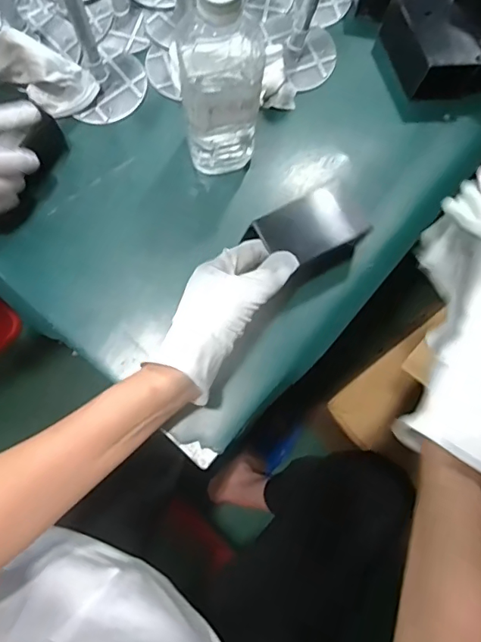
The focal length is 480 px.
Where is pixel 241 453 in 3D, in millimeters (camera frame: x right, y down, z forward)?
(0, 271, 1016)

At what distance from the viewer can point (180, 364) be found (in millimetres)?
357

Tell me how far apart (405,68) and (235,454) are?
78.5 cm

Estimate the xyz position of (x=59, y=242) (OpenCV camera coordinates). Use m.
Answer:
(-0.180, -0.079, 0.466)

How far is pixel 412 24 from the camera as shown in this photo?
0.47 m

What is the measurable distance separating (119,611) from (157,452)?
0.14 metres

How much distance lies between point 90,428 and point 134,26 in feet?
1.44

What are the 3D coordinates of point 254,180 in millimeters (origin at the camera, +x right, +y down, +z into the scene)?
(14, -144, 484)

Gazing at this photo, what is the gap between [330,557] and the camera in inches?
25.95

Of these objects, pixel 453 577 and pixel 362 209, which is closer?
pixel 453 577

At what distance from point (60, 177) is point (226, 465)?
734mm

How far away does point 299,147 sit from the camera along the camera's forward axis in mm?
500

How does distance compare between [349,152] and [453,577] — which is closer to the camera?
[453,577]

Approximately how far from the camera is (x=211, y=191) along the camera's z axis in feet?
1.57

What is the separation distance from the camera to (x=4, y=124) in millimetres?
404

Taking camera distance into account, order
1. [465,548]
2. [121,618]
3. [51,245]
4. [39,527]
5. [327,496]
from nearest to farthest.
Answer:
[465,548]
[39,527]
[121,618]
[51,245]
[327,496]

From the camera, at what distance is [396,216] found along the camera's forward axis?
1.600ft

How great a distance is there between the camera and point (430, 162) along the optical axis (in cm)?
49.9

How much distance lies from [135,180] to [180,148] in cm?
5.7

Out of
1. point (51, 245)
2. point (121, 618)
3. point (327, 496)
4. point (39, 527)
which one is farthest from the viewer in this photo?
point (327, 496)

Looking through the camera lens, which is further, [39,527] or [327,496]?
[327,496]

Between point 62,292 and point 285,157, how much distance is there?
0.870ft

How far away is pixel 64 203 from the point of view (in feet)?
1.55
